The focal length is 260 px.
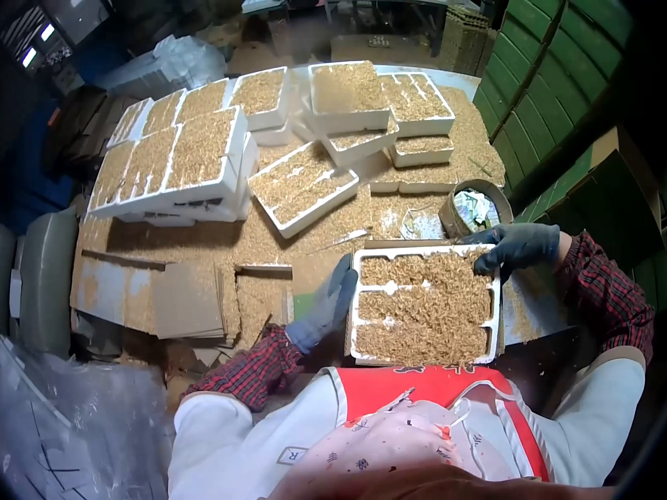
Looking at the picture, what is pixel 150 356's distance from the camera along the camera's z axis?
127.5cm

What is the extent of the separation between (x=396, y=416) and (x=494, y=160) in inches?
33.60

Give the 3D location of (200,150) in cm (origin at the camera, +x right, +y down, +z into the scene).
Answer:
(-31.3, -23.8, 51.5)

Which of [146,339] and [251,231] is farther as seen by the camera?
[146,339]

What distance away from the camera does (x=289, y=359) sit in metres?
0.34

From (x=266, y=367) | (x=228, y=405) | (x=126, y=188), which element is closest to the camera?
(x=228, y=405)

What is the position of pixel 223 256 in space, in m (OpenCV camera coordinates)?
(-0.306, 0.020, 0.668)

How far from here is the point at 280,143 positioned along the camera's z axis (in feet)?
2.45

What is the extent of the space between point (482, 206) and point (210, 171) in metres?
0.72

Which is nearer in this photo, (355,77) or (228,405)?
(228,405)

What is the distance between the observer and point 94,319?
0.90 metres

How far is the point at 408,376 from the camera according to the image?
294mm

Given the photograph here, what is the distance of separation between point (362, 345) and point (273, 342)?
0.479 feet

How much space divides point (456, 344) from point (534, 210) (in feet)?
1.62

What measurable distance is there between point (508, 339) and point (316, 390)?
0.67m

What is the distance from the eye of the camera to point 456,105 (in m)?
0.80

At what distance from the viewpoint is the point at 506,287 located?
0.68 m

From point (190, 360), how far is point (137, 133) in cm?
130.3

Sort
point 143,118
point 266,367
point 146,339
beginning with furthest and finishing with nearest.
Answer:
point 146,339, point 143,118, point 266,367

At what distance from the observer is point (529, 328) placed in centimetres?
63.1

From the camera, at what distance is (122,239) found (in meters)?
0.74

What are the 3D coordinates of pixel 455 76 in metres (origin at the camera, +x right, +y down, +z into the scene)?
(0.646, -0.874, 0.974)
